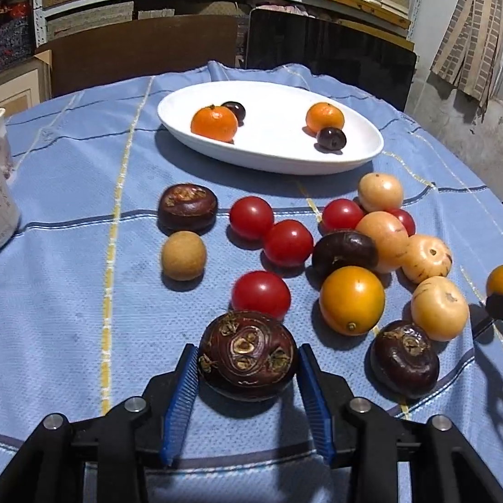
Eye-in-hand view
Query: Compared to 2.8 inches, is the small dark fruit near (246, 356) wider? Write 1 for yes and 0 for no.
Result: 0
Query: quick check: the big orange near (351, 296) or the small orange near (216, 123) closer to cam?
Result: The big orange
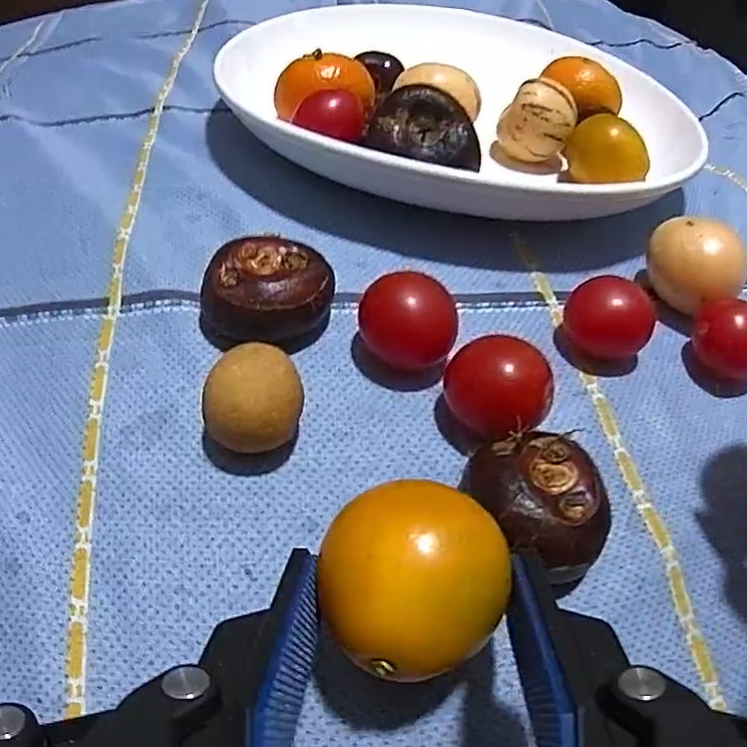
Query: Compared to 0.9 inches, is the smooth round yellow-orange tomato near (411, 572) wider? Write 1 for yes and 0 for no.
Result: 1
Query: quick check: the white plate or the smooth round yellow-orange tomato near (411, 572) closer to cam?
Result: The smooth round yellow-orange tomato
